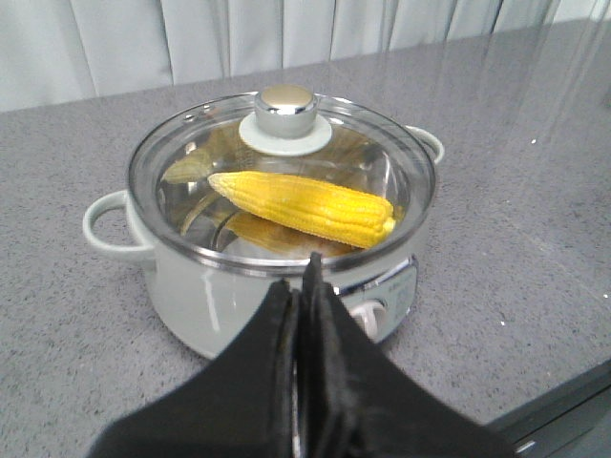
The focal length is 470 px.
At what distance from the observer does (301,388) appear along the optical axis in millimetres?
109

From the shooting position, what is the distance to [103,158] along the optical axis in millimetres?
606

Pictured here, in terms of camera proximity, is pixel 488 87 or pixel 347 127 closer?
pixel 347 127

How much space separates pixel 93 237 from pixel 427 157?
0.851 feet

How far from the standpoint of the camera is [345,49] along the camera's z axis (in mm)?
862

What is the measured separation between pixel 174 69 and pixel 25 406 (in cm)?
53.7

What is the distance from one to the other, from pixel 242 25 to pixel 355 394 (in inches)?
30.02

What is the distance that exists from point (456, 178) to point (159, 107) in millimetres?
446

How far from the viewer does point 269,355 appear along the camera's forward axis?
0.269 feet

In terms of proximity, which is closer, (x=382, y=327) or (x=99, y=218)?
(x=382, y=327)

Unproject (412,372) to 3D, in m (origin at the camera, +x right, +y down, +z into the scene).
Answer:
(0.087, 0.135, 0.386)

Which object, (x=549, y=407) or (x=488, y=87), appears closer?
(x=549, y=407)

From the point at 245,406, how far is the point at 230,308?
0.857 feet

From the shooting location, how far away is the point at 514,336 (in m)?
0.416

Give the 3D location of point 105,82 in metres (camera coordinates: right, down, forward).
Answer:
(-0.305, -0.190, 0.716)

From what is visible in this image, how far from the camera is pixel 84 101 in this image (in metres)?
0.720

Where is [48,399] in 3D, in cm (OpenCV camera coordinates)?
(-19.7, 14.6, 35.9)

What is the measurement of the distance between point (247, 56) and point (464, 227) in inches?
18.60

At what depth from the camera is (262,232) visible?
0.406 metres

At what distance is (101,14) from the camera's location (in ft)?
2.142

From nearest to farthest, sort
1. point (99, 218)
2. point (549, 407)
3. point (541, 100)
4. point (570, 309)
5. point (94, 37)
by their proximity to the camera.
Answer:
point (549, 407) < point (570, 309) < point (99, 218) < point (94, 37) < point (541, 100)

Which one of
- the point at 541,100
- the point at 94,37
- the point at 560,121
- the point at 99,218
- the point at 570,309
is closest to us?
the point at 570,309

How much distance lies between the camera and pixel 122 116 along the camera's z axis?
27.13 inches
